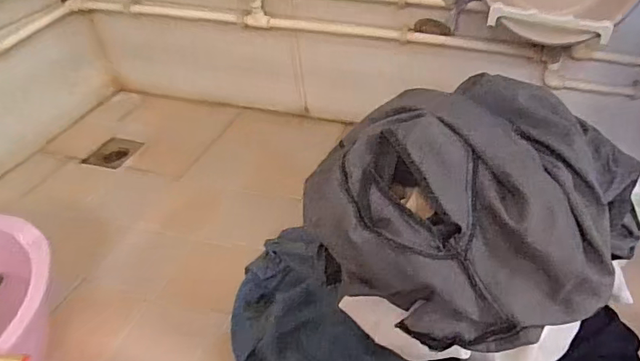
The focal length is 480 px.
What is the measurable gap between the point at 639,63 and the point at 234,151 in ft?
3.076

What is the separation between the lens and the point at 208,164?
119.7 centimetres

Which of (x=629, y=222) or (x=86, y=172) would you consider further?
(x=86, y=172)

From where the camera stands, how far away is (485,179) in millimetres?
504

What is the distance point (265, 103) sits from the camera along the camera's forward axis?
53.86 inches

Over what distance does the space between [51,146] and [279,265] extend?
75.9cm

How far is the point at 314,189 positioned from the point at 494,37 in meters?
0.633

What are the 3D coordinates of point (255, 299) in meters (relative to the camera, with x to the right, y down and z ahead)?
(-0.106, 0.207, 0.885)

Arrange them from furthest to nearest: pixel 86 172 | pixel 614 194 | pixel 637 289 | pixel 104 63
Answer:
pixel 104 63 > pixel 86 172 > pixel 637 289 > pixel 614 194

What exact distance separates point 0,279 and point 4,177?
17.70 inches

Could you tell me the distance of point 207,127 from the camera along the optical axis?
130.9 centimetres

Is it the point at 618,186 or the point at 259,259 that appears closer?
the point at 618,186

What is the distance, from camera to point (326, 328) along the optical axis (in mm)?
792

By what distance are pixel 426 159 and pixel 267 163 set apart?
672mm

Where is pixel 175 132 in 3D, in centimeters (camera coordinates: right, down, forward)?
(-35.9, -12.6, 130.5)

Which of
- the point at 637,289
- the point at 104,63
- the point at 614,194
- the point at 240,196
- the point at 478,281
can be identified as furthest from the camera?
the point at 104,63

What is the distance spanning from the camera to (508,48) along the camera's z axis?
985mm

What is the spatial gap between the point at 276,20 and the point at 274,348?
0.764 m

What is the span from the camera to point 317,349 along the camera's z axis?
77.7 cm

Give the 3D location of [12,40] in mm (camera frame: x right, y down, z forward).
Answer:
(-694, -325, 1234)

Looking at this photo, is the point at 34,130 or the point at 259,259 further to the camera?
the point at 34,130

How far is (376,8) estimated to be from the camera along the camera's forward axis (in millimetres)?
1057

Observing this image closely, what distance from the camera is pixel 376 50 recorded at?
1.143 m
